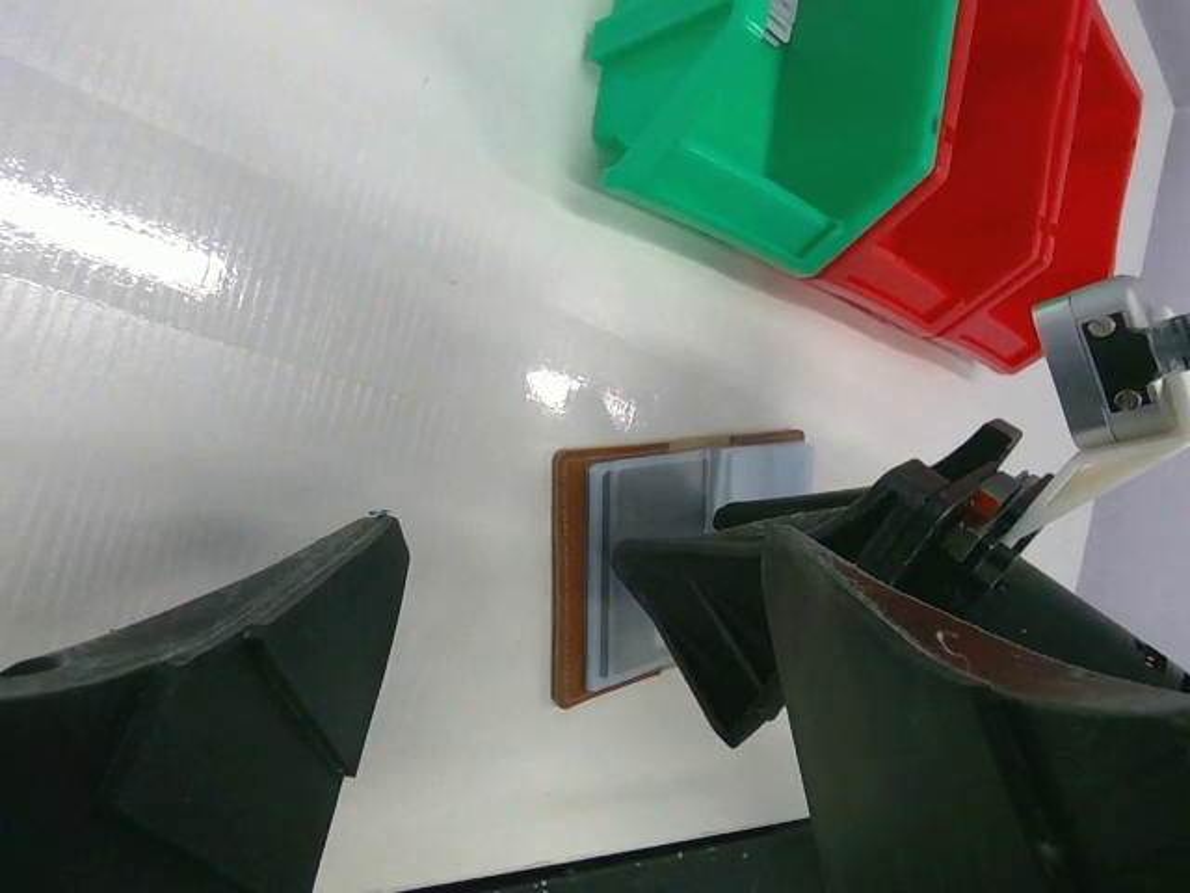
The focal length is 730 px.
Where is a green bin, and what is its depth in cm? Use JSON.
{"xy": [778, 147], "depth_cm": 33.0}
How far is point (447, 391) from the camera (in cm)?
24.5
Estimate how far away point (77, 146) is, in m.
0.174
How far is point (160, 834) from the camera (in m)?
0.071
